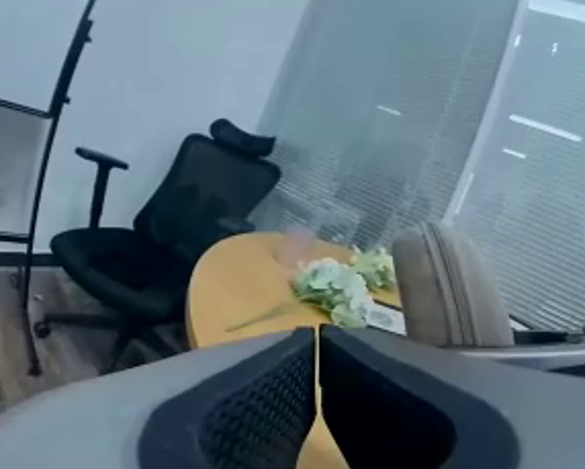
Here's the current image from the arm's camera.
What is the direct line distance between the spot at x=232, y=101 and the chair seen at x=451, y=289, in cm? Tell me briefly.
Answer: Roughly 155.2 centimetres in a straight line.
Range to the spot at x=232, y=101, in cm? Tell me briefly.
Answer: 147.2 centimetres from the camera.
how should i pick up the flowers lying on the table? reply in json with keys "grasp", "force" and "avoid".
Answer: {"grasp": "pinch the stem", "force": "gentle", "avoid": "squeezing the petals"}
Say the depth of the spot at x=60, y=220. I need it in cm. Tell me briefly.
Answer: Looks like 126.1 centimetres.
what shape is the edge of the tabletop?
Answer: it's rounded.
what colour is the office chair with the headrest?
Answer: the office chair is black.
